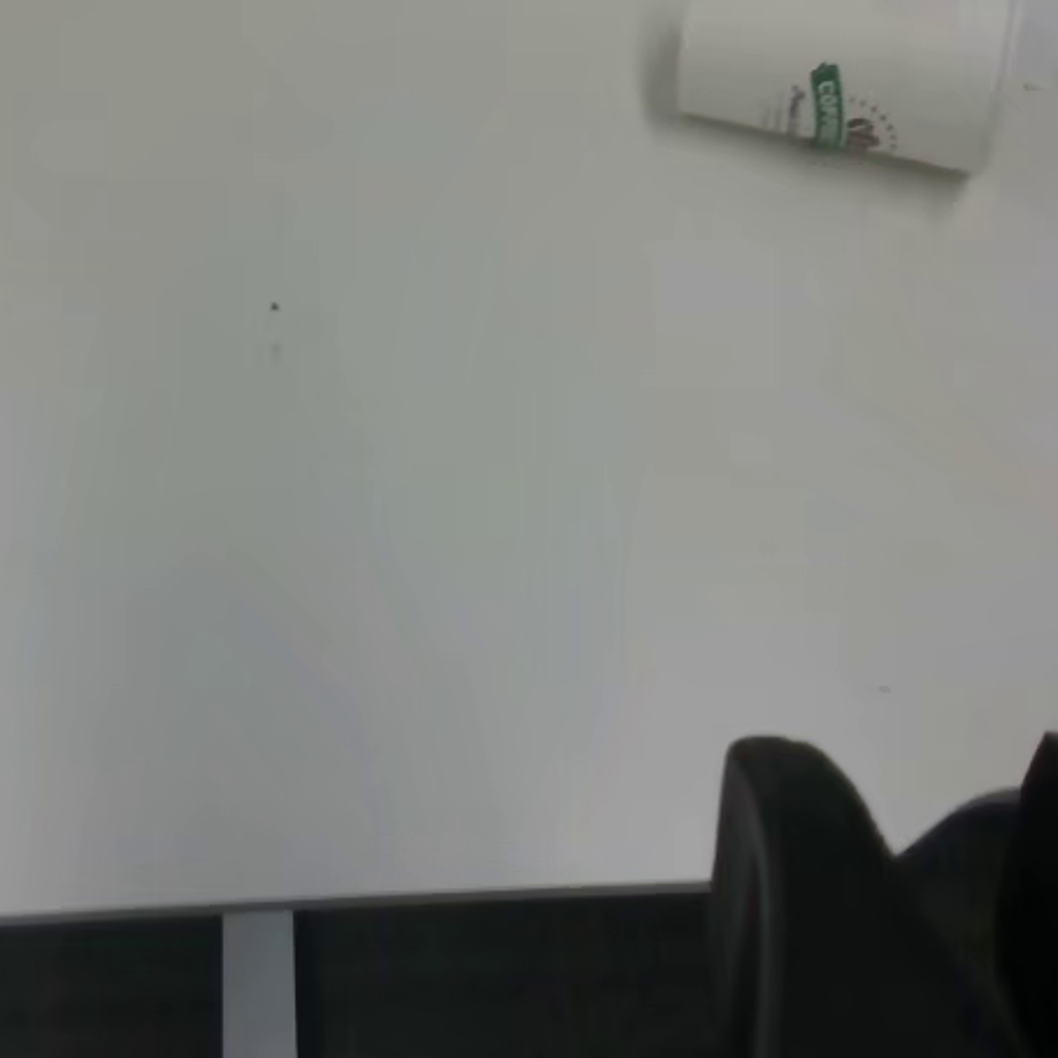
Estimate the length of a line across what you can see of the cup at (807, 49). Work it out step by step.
Actual size ≈ 11.8 cm
Edge pixels: (680, 43), (1010, 59)
Apparent size = sqrt((1010 - 680)^2 + (59 - 43)^2) = 330 px
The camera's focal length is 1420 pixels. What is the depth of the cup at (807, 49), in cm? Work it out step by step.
Distance = focal length * actual size / apparent size = 1420 * 11.8 / 330 = 50.8 cm
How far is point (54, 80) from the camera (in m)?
0.62
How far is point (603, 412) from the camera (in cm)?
53.7
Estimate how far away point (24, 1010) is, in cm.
127.9
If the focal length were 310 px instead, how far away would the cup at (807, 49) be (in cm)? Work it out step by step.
Distance = focal length * actual size / apparent size = 310 * 11.8 / 330 = 11.1 cm
